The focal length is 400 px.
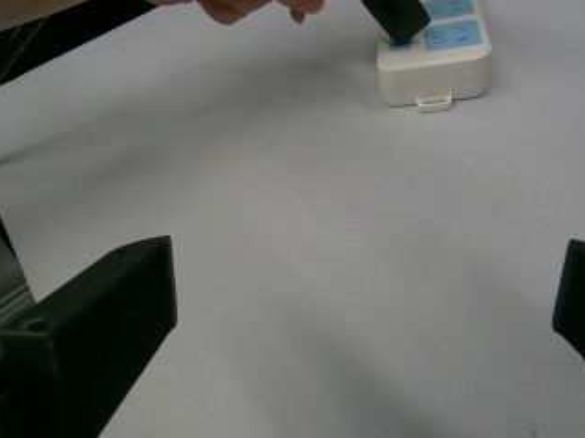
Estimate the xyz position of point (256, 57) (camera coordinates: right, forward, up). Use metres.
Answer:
(-0.032, 0.369, 0.149)

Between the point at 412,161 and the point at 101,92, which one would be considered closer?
the point at 412,161

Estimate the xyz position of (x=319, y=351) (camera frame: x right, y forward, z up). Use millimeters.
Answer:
(12, 173, -58)

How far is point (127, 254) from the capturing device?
0.282ft

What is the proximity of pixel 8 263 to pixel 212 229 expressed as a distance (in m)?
1.28

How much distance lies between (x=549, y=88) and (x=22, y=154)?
0.42m

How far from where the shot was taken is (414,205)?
207mm

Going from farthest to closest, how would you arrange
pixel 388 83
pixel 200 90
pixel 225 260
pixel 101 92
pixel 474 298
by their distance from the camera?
1. pixel 101 92
2. pixel 200 90
3. pixel 388 83
4. pixel 225 260
5. pixel 474 298

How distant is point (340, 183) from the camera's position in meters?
0.23

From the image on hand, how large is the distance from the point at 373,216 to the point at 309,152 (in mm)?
72

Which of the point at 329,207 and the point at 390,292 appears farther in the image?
the point at 329,207

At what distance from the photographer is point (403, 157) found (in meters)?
0.23

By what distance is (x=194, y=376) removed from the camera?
0.18 metres

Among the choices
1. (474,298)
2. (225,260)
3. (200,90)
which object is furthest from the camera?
(200,90)

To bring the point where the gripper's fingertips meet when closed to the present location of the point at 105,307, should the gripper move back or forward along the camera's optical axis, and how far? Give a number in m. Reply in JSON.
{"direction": "back", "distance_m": 0.040}

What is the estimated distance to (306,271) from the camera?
20.2 cm

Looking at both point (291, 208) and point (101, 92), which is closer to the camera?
point (291, 208)

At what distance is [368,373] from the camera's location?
16.0 cm

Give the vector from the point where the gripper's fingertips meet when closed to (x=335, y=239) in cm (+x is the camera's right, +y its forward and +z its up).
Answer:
(0.5, 9.7, -0.5)

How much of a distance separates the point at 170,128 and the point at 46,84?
23.9 cm

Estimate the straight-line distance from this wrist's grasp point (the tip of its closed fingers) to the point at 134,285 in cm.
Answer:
5.8

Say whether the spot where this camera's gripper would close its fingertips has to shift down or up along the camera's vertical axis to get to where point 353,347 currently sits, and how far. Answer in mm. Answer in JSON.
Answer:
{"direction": "down", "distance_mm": 49}

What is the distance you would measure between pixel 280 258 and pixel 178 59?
297 mm

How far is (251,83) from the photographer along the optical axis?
0.34 meters

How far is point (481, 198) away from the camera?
197 mm

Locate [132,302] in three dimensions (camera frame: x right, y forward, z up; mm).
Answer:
(-30, 78, -16)

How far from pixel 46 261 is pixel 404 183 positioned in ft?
0.75
